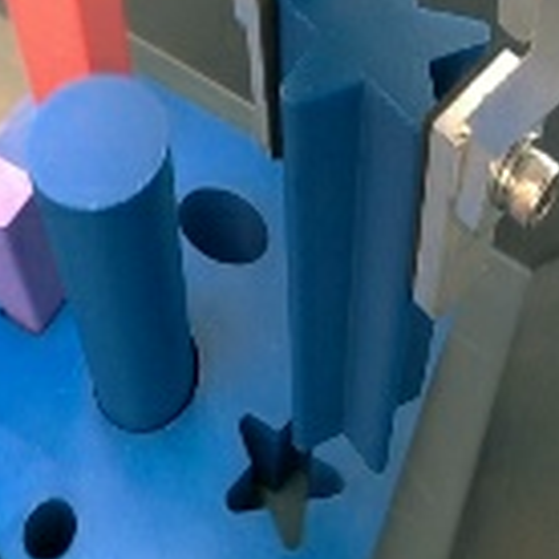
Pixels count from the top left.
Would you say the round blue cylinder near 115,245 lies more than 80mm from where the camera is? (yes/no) yes
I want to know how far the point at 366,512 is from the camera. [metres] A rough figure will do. approx. 0.24m
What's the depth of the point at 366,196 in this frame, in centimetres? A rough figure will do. approx. 13cm
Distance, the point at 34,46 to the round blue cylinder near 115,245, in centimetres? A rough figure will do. approx. 12cm
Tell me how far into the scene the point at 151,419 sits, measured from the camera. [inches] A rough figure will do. approx. 10in
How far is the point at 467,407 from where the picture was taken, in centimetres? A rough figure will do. approx. 32cm
